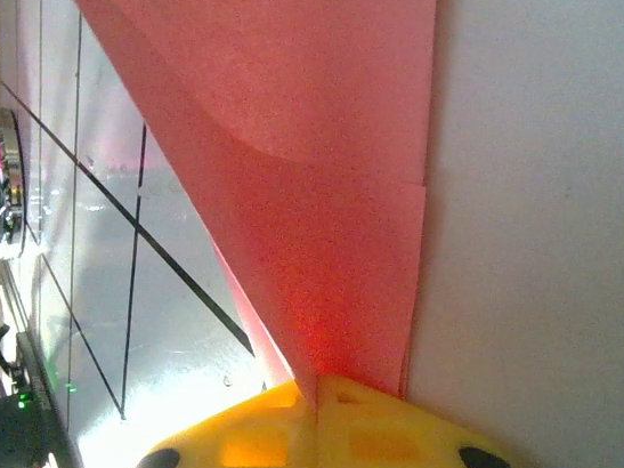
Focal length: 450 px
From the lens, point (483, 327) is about 7.2 cm away.
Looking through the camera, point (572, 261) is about 6.1 cm away.
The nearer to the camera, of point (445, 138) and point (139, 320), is point (445, 138).
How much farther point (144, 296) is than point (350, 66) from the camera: 10.4 cm.
